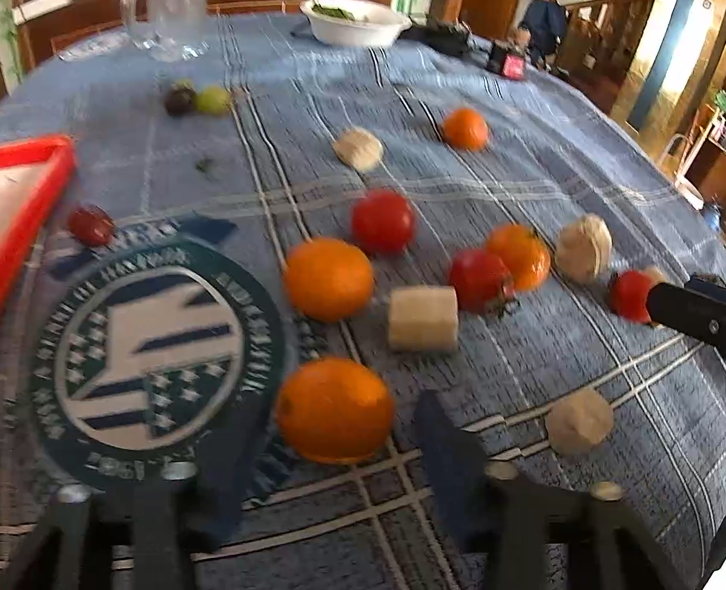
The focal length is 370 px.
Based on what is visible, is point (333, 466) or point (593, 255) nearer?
point (333, 466)

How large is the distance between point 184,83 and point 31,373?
0.830 feet

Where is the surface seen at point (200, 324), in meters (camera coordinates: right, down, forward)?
(-0.067, 0.012, 0.144)

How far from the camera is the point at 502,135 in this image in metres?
0.306

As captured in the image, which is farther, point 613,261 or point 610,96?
point 610,96

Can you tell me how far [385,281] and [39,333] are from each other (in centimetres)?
16.7

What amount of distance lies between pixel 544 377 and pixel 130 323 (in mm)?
187

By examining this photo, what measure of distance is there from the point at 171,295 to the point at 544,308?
18.5cm

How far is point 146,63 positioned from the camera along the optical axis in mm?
344

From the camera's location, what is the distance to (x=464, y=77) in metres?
0.406

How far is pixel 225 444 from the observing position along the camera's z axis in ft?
0.260

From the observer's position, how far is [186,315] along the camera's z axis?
0.478ft

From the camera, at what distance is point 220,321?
147mm

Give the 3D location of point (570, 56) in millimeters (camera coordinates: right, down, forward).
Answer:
(2025, -2267, 2612)

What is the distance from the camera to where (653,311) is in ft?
0.434

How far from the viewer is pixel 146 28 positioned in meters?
0.311

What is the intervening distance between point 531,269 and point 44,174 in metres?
0.272

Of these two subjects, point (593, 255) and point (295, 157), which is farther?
point (295, 157)

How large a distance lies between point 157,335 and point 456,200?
0.188 metres

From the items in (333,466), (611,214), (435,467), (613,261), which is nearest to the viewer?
(435,467)

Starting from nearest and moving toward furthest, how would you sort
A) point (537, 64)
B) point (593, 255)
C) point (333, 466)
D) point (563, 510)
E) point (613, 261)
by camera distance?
1. point (563, 510)
2. point (333, 466)
3. point (593, 255)
4. point (613, 261)
5. point (537, 64)

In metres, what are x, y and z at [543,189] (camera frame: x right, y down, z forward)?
(0.144, -0.083, 0.264)

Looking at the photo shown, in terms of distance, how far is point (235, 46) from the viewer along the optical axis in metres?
0.396
